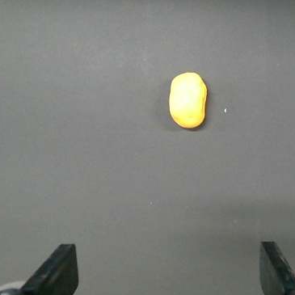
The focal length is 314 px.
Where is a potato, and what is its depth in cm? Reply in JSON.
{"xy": [188, 100], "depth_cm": 51.1}
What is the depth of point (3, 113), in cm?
58.1
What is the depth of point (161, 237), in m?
0.587
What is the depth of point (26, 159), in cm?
58.6
